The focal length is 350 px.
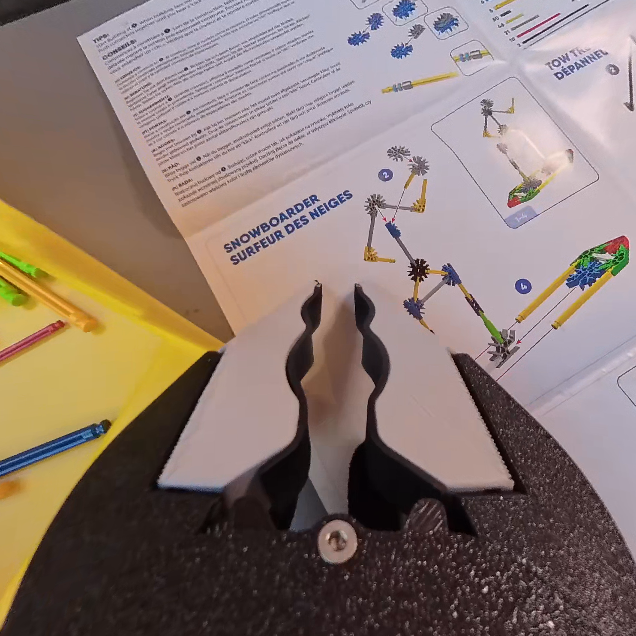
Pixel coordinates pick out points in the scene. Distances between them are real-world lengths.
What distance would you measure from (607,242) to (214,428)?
0.584ft

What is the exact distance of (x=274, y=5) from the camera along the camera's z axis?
19.6 cm

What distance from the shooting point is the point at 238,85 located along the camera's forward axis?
0.19m

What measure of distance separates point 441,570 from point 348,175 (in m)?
0.16

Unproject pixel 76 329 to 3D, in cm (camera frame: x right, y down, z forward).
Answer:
(-10.5, 0.5, 16.2)

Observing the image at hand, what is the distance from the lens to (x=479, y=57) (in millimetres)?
175

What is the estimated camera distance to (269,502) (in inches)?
2.79

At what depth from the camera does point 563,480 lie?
6.1cm

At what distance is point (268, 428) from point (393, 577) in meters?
0.04

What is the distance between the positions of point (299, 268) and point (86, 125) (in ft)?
0.45

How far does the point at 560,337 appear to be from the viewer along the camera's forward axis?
5.49 inches

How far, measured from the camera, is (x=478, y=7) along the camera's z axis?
182mm

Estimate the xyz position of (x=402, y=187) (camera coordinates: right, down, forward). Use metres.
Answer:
(0.042, -0.063, 0.163)

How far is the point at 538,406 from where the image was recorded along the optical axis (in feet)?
0.44

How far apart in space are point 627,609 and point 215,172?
0.20 m

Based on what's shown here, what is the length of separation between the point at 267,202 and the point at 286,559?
0.494ft

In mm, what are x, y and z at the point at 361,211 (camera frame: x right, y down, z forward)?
(22, -50, 163)

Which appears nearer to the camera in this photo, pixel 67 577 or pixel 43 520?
pixel 67 577

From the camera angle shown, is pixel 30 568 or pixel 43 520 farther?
pixel 43 520

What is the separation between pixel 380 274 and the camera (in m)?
0.15
